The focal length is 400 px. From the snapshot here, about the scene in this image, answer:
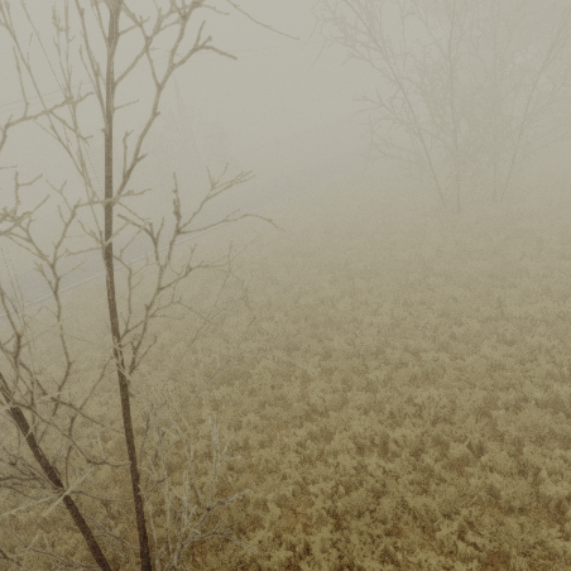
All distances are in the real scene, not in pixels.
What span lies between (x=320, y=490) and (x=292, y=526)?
0.79 meters

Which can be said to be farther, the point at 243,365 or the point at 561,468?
the point at 243,365

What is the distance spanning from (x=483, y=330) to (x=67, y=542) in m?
10.6

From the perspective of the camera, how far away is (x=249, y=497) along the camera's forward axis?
7.96m

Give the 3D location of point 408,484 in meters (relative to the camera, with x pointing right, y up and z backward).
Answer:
(2.16, -3.54, -7.64)

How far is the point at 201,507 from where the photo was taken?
7533mm

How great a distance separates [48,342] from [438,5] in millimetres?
30437

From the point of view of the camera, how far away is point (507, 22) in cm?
1587

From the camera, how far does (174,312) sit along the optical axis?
16.2 meters

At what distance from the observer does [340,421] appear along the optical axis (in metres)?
9.14

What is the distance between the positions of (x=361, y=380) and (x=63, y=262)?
879 inches

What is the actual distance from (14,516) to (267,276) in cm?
1120

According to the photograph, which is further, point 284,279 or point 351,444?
point 284,279

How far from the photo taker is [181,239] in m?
24.4

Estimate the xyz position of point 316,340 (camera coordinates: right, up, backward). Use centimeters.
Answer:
(82, -153, -1164)

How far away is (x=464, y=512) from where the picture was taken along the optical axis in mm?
7038

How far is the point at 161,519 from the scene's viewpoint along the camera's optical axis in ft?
24.9

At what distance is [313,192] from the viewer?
26.0 meters

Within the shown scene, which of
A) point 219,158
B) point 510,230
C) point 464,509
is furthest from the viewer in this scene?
point 219,158

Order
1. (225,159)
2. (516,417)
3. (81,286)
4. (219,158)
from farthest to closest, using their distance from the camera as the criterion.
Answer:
(219,158) > (225,159) > (81,286) > (516,417)

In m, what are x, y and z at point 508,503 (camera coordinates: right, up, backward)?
(3.67, -3.62, -7.30)

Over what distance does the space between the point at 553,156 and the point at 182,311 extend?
2190 centimetres

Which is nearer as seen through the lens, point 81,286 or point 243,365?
point 243,365
